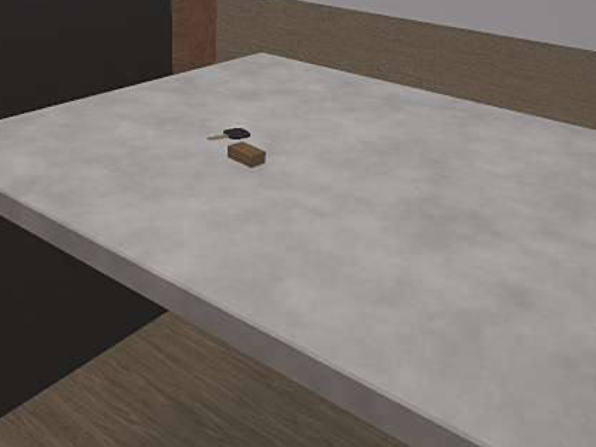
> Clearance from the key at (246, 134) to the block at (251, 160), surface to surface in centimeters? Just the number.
4
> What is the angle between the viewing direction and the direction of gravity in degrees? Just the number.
61
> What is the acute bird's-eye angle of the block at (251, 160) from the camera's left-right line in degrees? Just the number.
43
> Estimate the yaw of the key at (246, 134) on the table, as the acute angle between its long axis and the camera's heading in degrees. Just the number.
51
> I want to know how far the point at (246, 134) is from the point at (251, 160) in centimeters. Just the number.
9
